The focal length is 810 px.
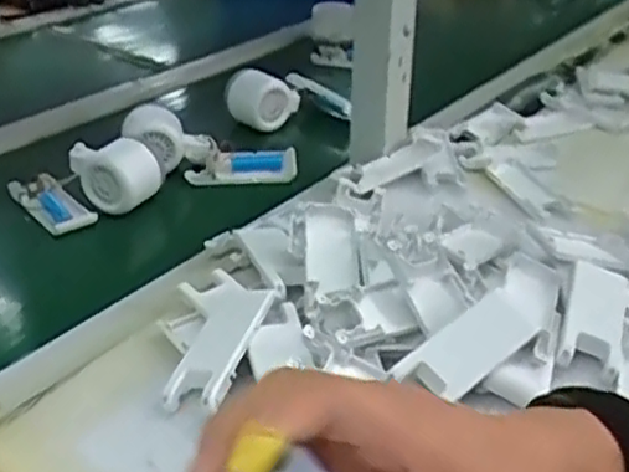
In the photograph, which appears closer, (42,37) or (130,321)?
(130,321)

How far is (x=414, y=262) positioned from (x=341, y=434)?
0.29m

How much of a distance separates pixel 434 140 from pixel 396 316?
267 mm

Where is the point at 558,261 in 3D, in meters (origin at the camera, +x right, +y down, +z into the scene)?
(0.175, 0.018, 0.584)

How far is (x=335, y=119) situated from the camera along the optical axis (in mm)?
849

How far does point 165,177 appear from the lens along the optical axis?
0.72 metres

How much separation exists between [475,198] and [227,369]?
11.42 inches

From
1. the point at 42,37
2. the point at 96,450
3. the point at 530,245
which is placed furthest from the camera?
the point at 42,37

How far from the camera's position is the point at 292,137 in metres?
0.86

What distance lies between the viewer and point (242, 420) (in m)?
0.25

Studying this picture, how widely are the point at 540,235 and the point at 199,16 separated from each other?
0.88 meters

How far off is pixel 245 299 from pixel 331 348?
0.265 ft

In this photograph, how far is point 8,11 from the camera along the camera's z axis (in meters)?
1.14

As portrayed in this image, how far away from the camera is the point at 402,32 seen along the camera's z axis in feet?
2.23

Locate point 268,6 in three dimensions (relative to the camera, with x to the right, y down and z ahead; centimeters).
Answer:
(-6.8, -34.1, 120.2)

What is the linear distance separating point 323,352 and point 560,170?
13.93 inches

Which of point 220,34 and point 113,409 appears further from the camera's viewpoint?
point 220,34

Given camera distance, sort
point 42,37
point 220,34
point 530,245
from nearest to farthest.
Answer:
1. point 530,245
2. point 42,37
3. point 220,34

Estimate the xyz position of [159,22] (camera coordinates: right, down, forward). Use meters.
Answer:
(-0.267, -0.367, 1.386)

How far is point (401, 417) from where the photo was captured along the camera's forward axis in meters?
0.28

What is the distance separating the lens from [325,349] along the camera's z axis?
48.5cm

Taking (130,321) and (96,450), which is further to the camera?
(130,321)

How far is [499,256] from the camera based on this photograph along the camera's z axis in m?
0.61
